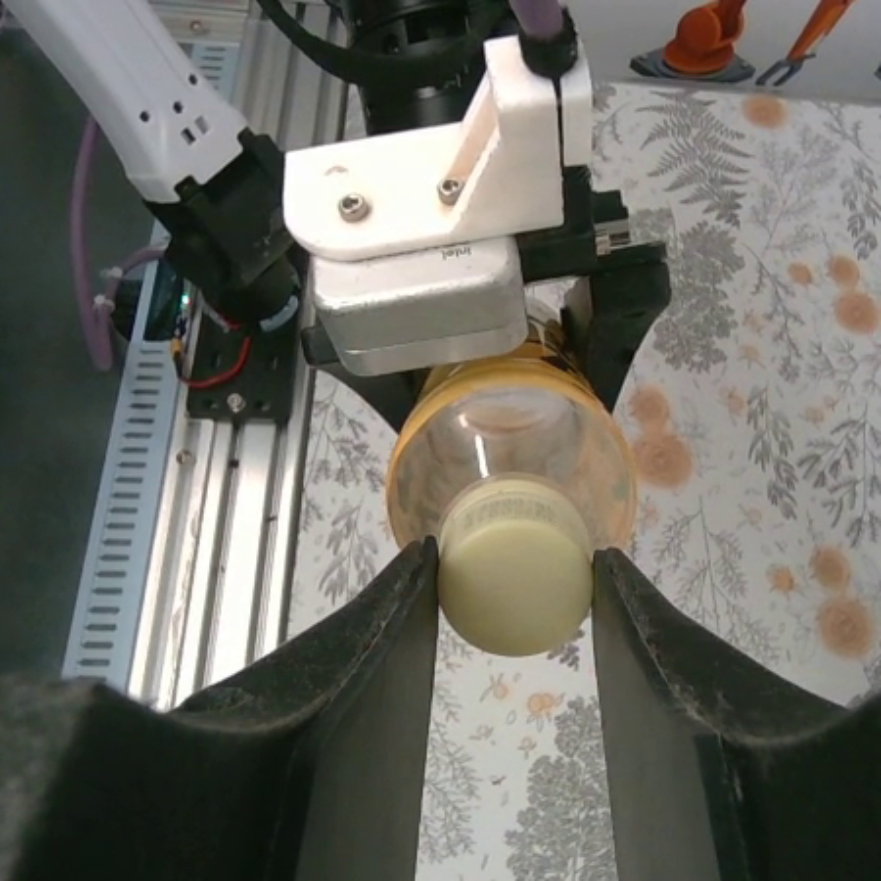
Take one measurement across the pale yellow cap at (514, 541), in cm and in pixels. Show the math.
True span ~ 3.5 cm
Endpoints: (512, 474), (518, 656)
Apparent span = sqrt((518 - 512)**2 + (656 - 474)**2) = 182 px
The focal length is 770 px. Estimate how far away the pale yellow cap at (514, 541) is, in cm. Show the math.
Distance from the camera = focal length * true span / apparent span = 770 * 3.5 / 182 = 14.8 cm
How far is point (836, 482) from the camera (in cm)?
57.4
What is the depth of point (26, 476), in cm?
51.5
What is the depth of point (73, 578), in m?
0.495
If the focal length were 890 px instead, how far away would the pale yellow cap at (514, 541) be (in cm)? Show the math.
Distance from the camera = focal length * true span / apparent span = 890 * 3.5 / 182 = 17.1 cm
